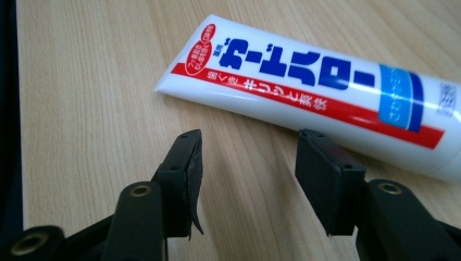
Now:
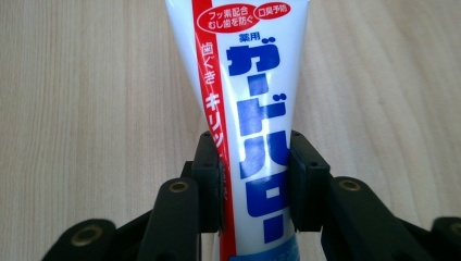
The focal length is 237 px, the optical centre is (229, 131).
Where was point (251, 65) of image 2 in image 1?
moved
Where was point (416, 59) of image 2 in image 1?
out of view
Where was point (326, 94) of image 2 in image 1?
[355, 22]
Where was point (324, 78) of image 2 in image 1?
[348, 11]
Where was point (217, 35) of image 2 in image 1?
moved
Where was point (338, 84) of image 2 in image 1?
[362, 12]
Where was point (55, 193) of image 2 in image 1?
[112, 170]
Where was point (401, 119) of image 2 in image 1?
[434, 26]
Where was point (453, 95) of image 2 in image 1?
out of view
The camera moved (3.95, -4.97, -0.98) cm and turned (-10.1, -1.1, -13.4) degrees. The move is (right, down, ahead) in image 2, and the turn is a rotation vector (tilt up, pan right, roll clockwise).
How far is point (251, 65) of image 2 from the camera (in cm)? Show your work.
Same point in image 1: it moved, so can't triangulate
Depth ≈ 7.7 cm
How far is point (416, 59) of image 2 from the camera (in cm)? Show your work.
Same point in image 1: out of view, so can't triangulate
Depth ≈ 14.8 cm
